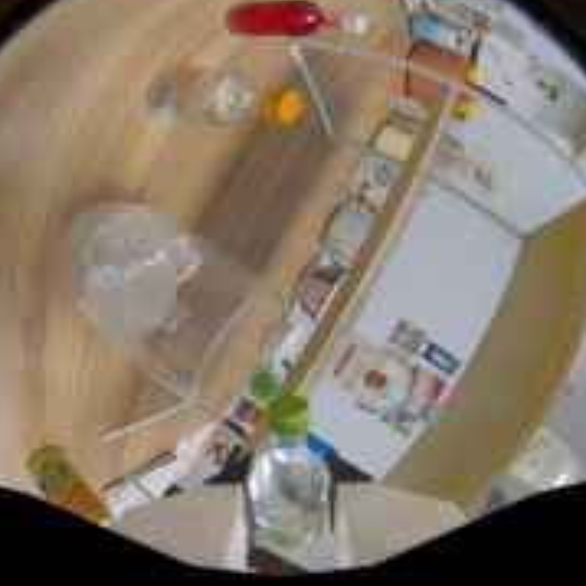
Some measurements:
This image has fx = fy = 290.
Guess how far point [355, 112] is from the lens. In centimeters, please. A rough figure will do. It's 41 cm away.
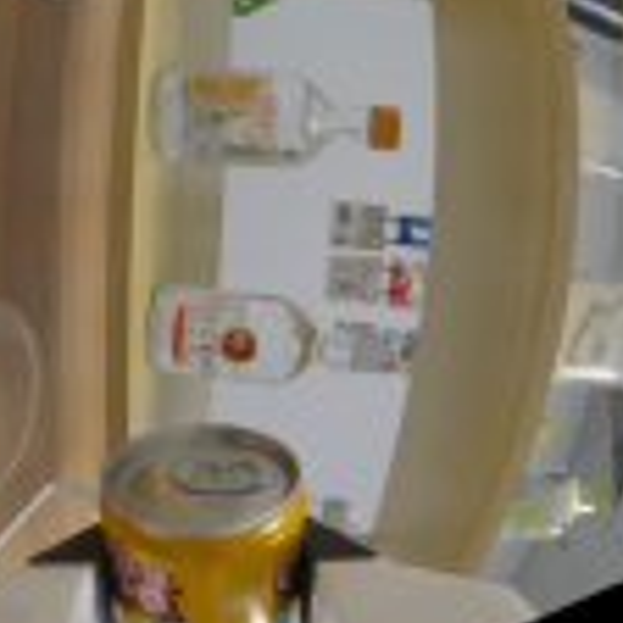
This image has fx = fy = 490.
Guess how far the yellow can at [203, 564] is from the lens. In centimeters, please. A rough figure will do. It's 9 cm away.
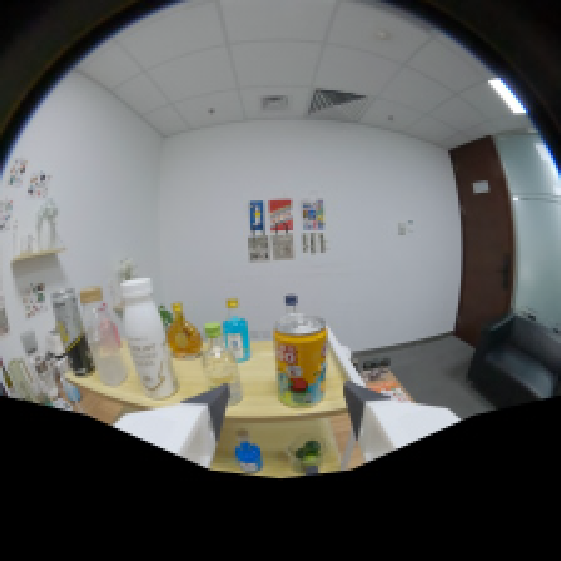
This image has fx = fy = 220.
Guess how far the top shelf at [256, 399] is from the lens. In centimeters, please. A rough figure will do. It's 23 cm away.
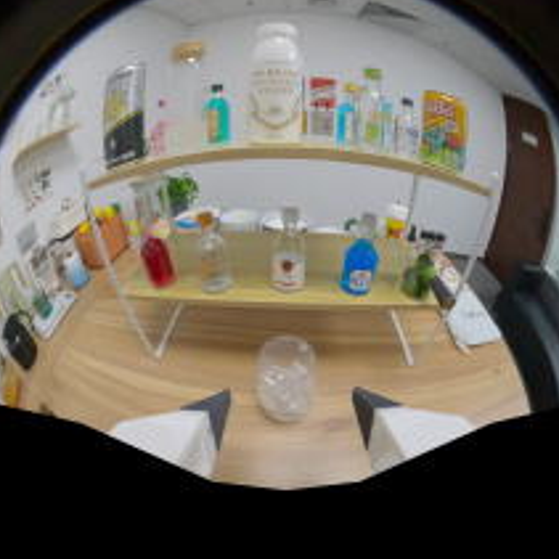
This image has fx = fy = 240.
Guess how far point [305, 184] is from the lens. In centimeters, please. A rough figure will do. It's 190 cm away.
